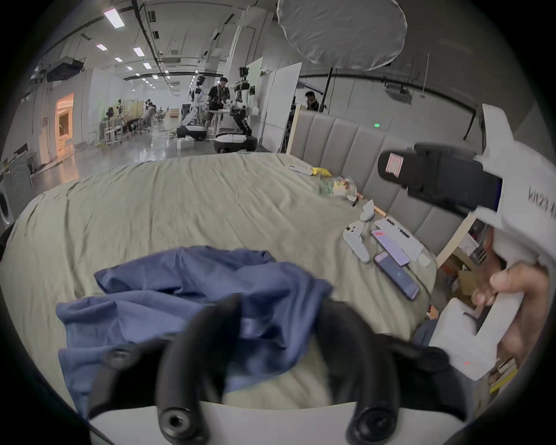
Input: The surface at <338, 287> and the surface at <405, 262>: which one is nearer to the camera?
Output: The closer one is the surface at <338, 287>.
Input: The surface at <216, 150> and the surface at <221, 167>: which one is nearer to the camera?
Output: The closer one is the surface at <221, 167>.
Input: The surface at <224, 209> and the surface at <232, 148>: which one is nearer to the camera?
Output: The closer one is the surface at <224, 209>.
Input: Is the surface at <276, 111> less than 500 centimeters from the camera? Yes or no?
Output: yes
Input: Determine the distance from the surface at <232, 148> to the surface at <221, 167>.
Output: About 198.7 centimeters.
